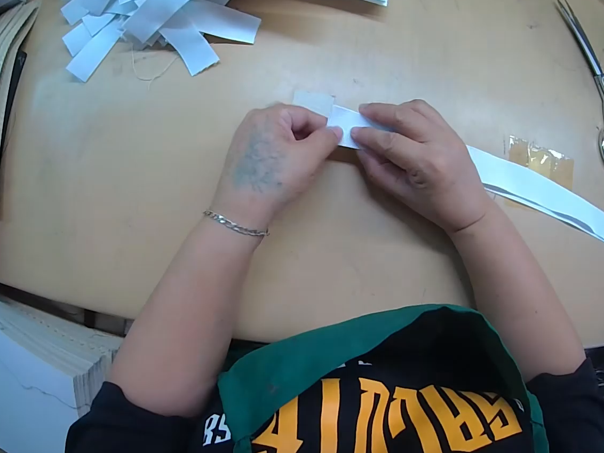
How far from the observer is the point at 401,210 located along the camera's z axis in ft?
0.922

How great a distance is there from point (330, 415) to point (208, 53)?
0.303m

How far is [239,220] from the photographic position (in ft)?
0.653

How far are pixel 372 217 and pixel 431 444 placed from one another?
0.190m

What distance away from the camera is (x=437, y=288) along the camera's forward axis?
278mm

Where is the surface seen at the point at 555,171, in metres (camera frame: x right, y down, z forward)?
(0.279, -0.064, 0.278)

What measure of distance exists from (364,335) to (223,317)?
102mm

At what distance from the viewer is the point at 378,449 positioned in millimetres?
172

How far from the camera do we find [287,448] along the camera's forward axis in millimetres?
151

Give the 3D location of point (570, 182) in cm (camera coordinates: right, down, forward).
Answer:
(30.3, -5.3, 27.7)

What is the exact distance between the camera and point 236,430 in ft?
0.511

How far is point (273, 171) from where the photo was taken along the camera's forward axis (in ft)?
0.656

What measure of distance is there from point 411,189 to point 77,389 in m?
0.393

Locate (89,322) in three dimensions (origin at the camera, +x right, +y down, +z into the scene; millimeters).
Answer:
(-303, 134, 382)

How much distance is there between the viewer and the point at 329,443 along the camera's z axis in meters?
0.161

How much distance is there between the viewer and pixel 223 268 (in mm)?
202

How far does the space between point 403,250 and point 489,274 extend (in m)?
0.081

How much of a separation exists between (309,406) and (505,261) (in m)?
0.180
